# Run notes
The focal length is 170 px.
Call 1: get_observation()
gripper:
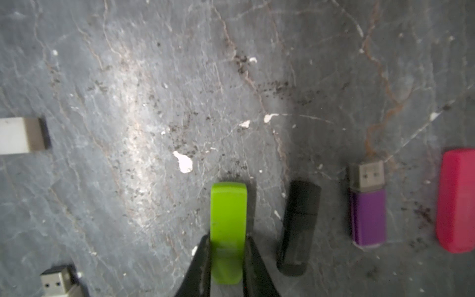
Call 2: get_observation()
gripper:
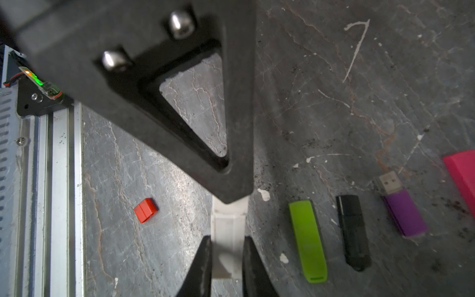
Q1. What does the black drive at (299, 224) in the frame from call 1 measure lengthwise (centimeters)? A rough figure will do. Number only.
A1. 5

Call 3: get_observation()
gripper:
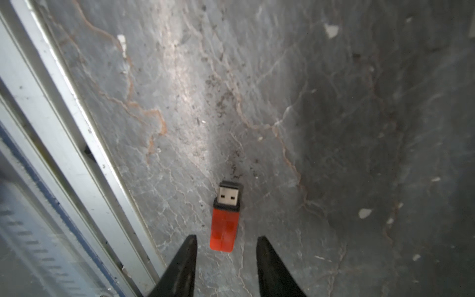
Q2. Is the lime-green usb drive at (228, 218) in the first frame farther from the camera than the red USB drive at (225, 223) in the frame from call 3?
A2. No.

